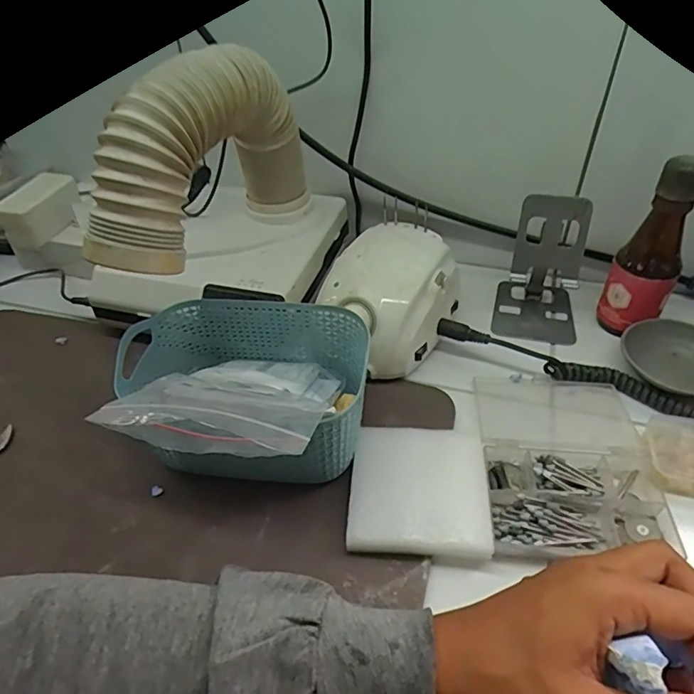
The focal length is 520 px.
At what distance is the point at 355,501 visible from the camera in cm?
35.8

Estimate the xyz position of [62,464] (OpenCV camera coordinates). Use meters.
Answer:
(-0.228, 0.094, 0.418)

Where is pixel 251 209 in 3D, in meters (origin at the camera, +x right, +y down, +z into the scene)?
(-0.094, -0.136, 0.515)

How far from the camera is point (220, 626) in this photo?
0.814ft

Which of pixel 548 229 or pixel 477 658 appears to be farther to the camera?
pixel 548 229

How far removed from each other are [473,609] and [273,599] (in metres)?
0.10

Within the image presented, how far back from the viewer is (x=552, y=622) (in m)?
0.24

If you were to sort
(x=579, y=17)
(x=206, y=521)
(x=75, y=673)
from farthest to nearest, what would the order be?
(x=579, y=17), (x=206, y=521), (x=75, y=673)

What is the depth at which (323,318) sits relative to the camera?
0.41 meters

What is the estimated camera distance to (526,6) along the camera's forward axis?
0.50 meters

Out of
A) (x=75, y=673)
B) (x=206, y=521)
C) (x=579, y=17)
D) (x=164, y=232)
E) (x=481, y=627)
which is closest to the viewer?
(x=75, y=673)

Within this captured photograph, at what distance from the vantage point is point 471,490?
353 millimetres

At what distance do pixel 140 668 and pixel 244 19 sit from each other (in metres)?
0.49

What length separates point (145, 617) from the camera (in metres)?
0.25

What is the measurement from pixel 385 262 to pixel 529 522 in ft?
0.78

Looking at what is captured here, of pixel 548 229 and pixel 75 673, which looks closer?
pixel 75 673

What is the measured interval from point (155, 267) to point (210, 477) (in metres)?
0.16

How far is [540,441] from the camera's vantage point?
39.0 cm

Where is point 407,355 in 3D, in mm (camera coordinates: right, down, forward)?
(52, 8, 443)

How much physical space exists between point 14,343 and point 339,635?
430mm

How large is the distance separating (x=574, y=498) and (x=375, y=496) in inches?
5.39

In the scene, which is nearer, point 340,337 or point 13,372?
point 340,337

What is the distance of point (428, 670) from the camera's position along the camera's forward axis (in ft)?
0.79
